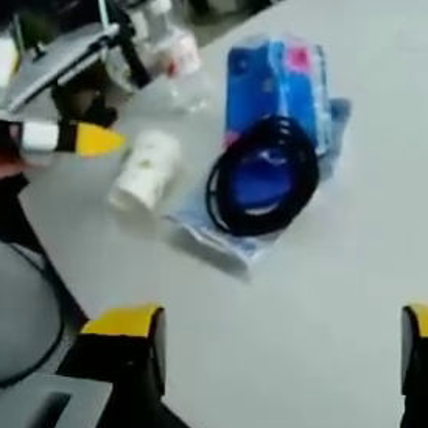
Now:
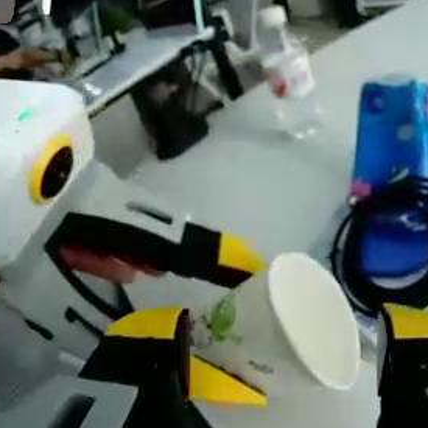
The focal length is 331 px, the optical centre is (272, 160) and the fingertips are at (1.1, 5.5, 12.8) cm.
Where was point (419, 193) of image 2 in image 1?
[279, 133]
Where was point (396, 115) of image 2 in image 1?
[257, 73]
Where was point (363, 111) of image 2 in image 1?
[231, 73]
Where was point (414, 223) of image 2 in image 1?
[275, 158]
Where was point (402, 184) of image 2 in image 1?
[262, 126]
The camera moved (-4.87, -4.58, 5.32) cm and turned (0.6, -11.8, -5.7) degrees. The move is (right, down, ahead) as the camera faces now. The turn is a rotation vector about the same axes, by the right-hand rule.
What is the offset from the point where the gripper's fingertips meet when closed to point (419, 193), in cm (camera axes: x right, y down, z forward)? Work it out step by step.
Match in image 1: (279, 133)
Lens distortion: too large to triangulate
Estimated depth ≈ 24.7 cm
Right of the camera ≈ 11.8 cm
Down from the camera ≈ 2.7 cm
From the fingertips = (right, down, depth) − fingertips = (11.8, 2.7, 24.7) − (1.1, 5.5, 12.8) = (10.7, -2.8, 11.9) cm
Would closing now pinch that exact spot? no
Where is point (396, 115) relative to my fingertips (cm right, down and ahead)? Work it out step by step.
Match in image 1: (257, 73)
Lens distortion: too large to triangulate
Estimated depth ≈ 28.8 cm
Right of the camera ≈ 11.3 cm
Down from the camera ≈ -4.1 cm
From the fingertips = (right, down, depth) − fingertips = (11.3, -4.1, 28.8) − (1.1, 5.5, 12.8) = (10.2, -9.6, 16.0) cm
Would closing now pinch that exact spot? no
